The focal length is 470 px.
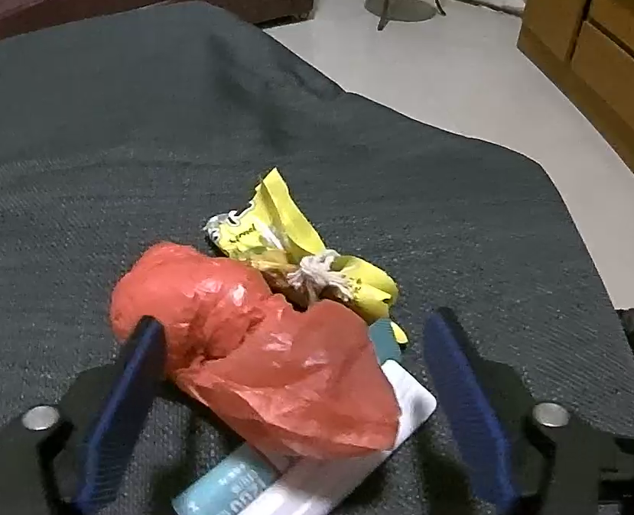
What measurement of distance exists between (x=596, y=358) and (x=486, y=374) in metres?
0.094

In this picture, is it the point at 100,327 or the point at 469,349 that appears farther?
the point at 100,327

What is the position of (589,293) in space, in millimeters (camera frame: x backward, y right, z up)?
(-167, 110, -17)

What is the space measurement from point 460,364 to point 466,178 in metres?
0.137

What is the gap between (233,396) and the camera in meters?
0.100

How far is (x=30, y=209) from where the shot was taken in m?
0.191

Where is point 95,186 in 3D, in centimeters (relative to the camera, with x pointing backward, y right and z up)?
(-20.2, -10.4, 3.2)

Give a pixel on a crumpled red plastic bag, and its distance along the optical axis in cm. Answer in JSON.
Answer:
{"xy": [280, 349], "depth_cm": 10.1}

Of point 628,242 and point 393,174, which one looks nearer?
point 393,174

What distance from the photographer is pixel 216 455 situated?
0.133 meters

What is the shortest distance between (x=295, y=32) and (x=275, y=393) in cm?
157.7

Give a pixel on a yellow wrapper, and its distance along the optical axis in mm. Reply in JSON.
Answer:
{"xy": [288, 238], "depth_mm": 164}

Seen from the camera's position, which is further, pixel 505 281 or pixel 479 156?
pixel 479 156

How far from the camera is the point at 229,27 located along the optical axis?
350mm

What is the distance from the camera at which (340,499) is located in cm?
12.4

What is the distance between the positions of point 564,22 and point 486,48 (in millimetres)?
334

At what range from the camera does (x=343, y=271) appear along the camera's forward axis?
0.498ft

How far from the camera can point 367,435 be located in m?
0.096

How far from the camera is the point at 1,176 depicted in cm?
20.6
